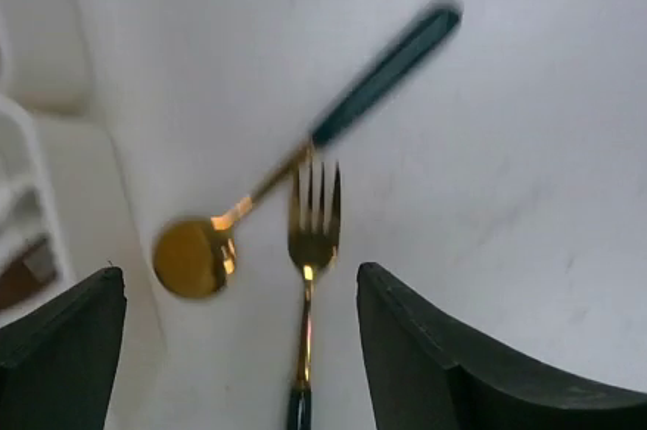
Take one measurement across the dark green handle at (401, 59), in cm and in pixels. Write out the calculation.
Physical size: about 8.2 cm
Opposite edges: (315, 145), (456, 5)
Apparent size = sqrt((456 - 315)^2 + (145 - 5)^2) = 199 px
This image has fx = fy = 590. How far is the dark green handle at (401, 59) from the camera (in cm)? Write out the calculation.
Distance = focal length * physical size / apparent size = 590 * 8.2 / 199 = 24.3 cm
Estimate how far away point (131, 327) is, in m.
0.237
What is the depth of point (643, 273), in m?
0.242
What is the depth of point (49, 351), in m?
0.096
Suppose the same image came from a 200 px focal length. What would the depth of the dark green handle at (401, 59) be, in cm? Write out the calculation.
Distance = focal length * physical size / apparent size = 200 * 8.2 / 199 = 8.2 cm
